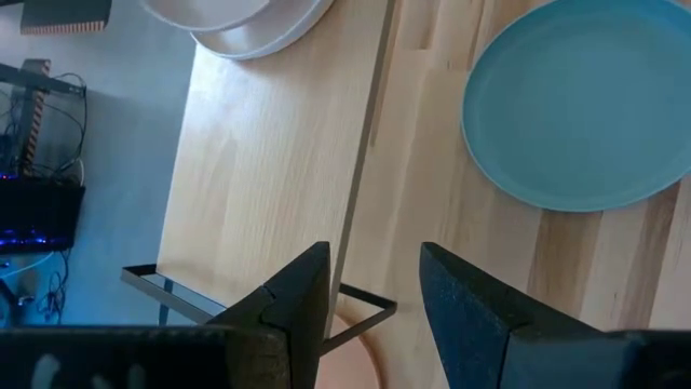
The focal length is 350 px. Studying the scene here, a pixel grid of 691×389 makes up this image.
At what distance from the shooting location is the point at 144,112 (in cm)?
194.5

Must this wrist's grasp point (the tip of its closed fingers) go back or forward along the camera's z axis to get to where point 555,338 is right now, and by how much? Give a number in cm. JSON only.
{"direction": "back", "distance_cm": 6.0}

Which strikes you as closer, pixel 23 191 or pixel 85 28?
pixel 23 191

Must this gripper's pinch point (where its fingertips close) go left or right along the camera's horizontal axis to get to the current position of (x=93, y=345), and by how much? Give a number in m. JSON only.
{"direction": "left", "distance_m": 0.035}

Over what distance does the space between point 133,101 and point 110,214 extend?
26.58 inches

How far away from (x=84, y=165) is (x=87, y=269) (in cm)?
65.5

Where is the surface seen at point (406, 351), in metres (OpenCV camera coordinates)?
(0.061, 0.162, 0.366)

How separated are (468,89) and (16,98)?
9.731ft

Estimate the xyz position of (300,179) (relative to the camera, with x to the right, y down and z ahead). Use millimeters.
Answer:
(-36, -13, 264)

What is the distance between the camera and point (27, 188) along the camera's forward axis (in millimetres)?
1940

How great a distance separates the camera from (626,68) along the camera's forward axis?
290 millimetres

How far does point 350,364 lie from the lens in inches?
15.45

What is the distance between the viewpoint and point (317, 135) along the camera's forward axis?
25.9 cm

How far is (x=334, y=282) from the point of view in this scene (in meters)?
0.245

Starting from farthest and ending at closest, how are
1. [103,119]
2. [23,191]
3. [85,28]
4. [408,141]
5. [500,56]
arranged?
[85,28] > [103,119] > [23,191] > [408,141] > [500,56]

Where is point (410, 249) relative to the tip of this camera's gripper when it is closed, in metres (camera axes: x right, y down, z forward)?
(0.056, 0.035, 0.262)

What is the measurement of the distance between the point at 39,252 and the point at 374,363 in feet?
8.310

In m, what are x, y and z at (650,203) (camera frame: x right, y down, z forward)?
(0.242, 0.005, 0.277)

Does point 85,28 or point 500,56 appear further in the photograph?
point 85,28

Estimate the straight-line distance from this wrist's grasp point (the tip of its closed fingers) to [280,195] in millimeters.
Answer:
177

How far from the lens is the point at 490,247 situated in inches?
13.12

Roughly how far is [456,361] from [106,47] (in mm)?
2792

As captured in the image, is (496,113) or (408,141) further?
(408,141)

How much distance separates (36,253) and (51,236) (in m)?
0.131

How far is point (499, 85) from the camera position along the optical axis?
0.336 meters

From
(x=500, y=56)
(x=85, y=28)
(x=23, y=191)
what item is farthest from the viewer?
(x=85, y=28)

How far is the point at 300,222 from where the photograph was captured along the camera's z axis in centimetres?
26.2
